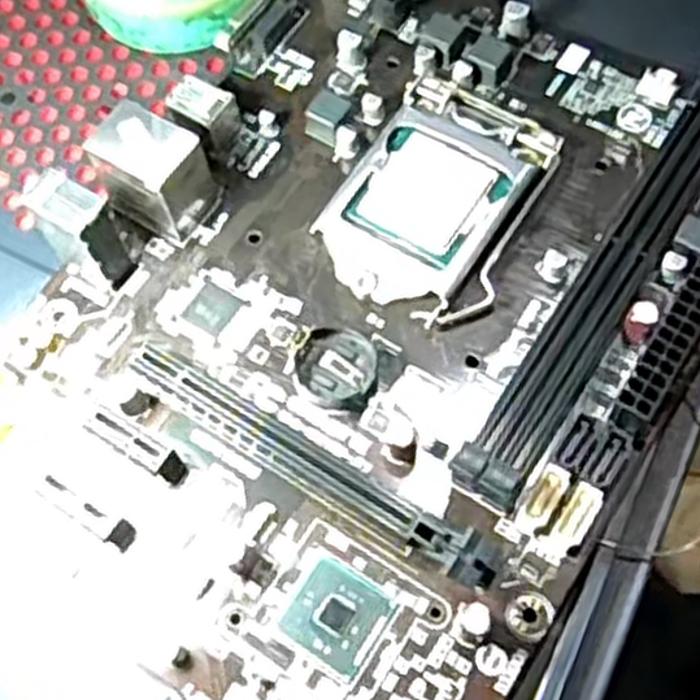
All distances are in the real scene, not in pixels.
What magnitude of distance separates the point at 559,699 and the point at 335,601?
60 mm

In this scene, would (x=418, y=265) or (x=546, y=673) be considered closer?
(x=546, y=673)

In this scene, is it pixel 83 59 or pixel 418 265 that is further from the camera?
pixel 83 59

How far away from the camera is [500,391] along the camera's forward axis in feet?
0.885

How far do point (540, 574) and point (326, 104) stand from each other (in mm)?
152

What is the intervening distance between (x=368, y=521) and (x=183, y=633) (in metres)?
0.054

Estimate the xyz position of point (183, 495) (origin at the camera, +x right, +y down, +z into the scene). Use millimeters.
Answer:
(-44, 38, 265)

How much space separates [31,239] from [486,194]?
5.41 inches

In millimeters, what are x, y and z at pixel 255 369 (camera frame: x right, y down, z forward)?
(-26, 5, 278)

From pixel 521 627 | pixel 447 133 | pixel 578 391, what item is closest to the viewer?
pixel 521 627

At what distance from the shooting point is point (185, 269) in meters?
0.292

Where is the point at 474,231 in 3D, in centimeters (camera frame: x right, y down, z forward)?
(3.6, -3.4, 28.5)

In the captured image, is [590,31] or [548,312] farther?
[590,31]

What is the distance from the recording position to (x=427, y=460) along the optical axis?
263 mm

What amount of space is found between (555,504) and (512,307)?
0.058 meters

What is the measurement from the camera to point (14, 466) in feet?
0.885

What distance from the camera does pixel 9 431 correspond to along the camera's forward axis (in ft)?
0.896

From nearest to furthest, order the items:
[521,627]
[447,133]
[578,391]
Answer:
[521,627] → [578,391] → [447,133]

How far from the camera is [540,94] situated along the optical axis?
0.309 metres

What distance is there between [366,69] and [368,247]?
6.8cm

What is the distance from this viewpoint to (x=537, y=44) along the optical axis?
1.038 ft

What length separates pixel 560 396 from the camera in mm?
269

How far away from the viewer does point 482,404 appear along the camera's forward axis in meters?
0.269
